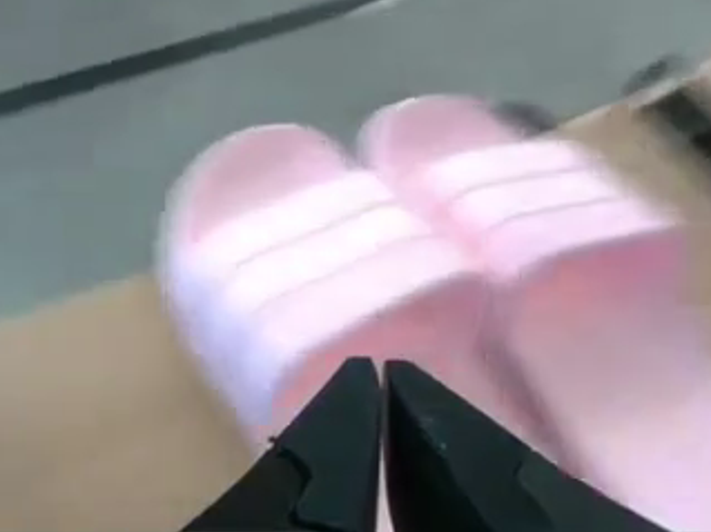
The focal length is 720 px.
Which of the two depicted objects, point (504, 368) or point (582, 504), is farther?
point (504, 368)

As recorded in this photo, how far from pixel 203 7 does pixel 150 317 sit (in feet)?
5.37

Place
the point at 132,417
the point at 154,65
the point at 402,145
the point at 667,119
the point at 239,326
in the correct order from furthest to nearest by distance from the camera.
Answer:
the point at 154,65, the point at 667,119, the point at 132,417, the point at 402,145, the point at 239,326

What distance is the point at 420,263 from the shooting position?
27.5cm

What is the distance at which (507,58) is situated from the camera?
2055 mm

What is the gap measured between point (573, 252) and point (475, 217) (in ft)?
0.14

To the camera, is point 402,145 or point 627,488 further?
point 402,145

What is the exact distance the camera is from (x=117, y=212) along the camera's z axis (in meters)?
1.49

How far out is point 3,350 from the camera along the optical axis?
428mm

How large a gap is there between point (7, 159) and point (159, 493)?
1.33 metres

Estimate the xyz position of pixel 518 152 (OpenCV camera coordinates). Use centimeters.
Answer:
(7.9, -5.6, 35.9)

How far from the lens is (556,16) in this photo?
221.9cm

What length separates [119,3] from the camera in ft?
6.04

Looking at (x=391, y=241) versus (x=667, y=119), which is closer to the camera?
(x=391, y=241)

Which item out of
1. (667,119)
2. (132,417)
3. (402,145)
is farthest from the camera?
(667,119)

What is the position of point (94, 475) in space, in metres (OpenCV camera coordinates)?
(-0.148, 0.118, 0.399)

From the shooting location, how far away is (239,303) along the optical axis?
0.26 meters

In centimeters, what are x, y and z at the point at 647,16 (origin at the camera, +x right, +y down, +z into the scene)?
(92.3, -79.3, 233.3)

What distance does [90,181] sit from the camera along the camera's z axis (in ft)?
5.00

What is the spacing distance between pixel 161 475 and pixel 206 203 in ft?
0.61

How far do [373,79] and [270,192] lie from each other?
1.67 m

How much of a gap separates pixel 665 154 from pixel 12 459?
601 mm

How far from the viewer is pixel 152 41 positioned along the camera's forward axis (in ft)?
5.88
